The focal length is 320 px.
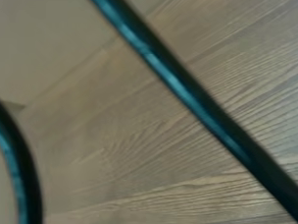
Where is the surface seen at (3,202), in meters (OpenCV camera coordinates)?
(-0.459, 0.287, 0.997)

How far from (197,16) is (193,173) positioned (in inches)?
11.21

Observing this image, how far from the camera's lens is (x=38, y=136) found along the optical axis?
971 mm

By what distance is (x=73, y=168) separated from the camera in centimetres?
79.9

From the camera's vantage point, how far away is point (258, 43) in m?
0.491

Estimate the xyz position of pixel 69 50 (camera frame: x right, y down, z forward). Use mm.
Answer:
(-199, -154, 825)

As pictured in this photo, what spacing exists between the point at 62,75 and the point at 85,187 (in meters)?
0.352

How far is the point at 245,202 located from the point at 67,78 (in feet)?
2.083

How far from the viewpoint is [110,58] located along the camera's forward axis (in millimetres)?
775

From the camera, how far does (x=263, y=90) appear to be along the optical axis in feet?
1.534

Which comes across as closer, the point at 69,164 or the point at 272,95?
the point at 272,95

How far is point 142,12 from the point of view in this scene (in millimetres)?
716

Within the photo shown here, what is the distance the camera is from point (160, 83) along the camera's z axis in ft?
2.068

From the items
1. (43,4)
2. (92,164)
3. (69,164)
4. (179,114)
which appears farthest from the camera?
(69,164)

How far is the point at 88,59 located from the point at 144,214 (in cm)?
44.4

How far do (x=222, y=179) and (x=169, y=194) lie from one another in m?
0.112

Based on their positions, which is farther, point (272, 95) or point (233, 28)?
point (233, 28)

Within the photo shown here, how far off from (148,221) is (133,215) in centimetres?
4.1

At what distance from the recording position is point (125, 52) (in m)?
0.737

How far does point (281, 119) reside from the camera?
43.8cm

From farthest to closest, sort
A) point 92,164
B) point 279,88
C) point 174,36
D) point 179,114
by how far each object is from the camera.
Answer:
point 92,164 → point 174,36 → point 179,114 → point 279,88

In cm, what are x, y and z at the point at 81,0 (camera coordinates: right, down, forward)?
(-13.7, -22.7, 67.3)

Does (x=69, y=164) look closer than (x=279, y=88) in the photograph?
No
